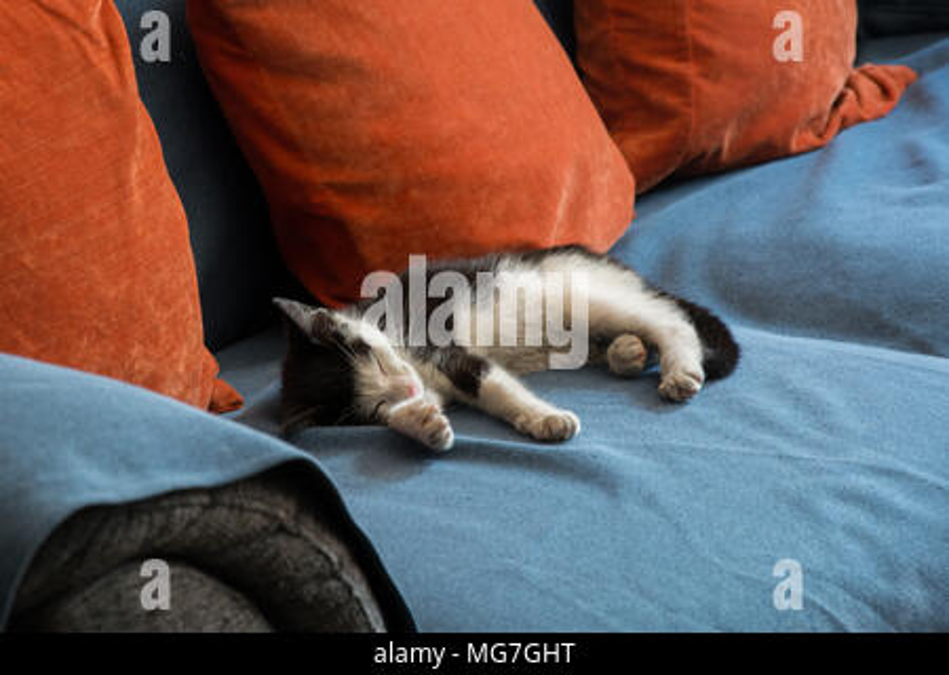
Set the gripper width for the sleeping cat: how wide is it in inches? 5.3in.
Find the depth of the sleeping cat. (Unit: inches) 40.4in.
